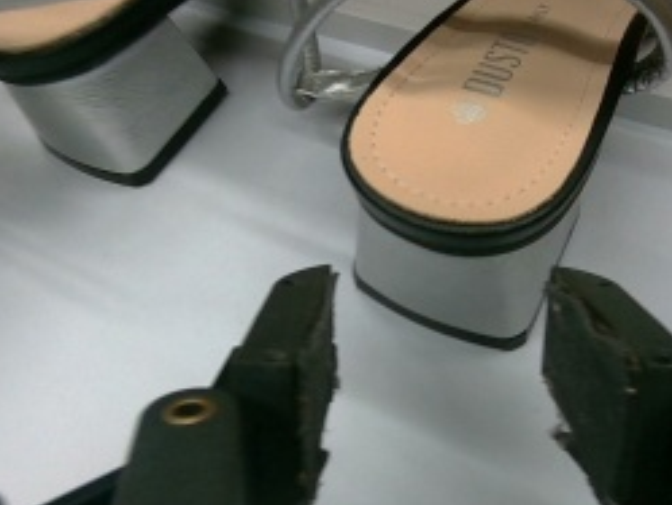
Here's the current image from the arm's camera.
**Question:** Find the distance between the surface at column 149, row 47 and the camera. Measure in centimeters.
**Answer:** The surface at column 149, row 47 is at a depth of 18.6 centimeters.

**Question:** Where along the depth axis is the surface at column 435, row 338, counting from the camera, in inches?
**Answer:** Along the camera's viewing axis, the surface at column 435, row 338 is 6.0 inches out.

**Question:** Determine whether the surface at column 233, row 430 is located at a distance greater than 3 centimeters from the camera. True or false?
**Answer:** true

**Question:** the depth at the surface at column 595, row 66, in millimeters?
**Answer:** From where the picture was taken, the surface at column 595, row 66 is about 132 millimeters away.

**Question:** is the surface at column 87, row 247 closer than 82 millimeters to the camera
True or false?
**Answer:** false

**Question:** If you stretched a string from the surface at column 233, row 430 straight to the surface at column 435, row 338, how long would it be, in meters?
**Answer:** As the crow flies, the surface at column 233, row 430 to the surface at column 435, row 338 is 0.096 meters.

